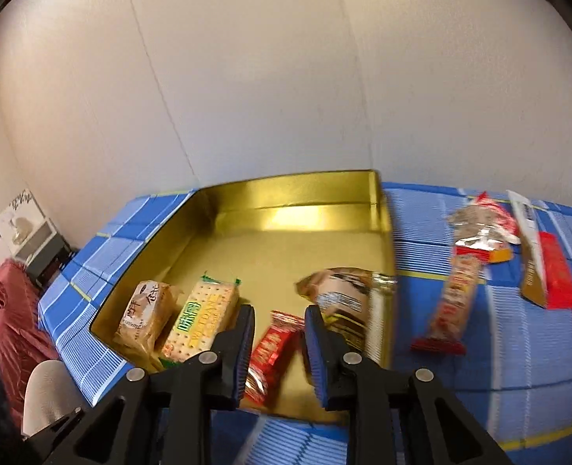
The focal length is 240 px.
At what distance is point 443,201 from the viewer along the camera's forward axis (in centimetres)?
28.0

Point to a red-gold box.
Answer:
(547, 265)

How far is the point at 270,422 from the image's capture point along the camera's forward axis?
131mm

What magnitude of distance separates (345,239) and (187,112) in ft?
1.311

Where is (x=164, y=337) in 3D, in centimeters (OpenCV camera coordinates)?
(-12.4, 10.6, 20.5)

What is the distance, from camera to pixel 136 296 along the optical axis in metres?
0.219

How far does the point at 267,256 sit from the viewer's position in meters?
0.278

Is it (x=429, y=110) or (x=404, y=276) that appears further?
(x=429, y=110)

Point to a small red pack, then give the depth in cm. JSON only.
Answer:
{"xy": [276, 343], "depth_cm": 16.5}

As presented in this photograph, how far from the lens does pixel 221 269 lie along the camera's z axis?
10.98 inches

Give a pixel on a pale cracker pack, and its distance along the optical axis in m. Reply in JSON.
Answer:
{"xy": [201, 320], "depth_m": 0.195}

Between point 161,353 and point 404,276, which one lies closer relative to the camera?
point 161,353

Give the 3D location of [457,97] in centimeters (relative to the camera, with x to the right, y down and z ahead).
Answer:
(25.1, -20.3, 24.5)

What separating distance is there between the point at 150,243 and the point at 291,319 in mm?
206

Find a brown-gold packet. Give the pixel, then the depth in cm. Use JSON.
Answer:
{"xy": [343, 296], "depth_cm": 16.7}

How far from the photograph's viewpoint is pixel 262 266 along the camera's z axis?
0.878ft

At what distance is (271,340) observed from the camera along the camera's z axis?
0.553ft

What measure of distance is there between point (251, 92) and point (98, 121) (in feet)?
1.737

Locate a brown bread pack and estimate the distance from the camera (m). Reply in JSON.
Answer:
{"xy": [144, 320], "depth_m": 0.196}

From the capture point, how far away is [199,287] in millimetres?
225

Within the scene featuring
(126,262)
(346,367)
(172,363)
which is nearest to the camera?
(346,367)

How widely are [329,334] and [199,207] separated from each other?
0.326 m

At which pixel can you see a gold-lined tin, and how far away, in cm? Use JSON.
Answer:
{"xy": [299, 194], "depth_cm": 33.3}
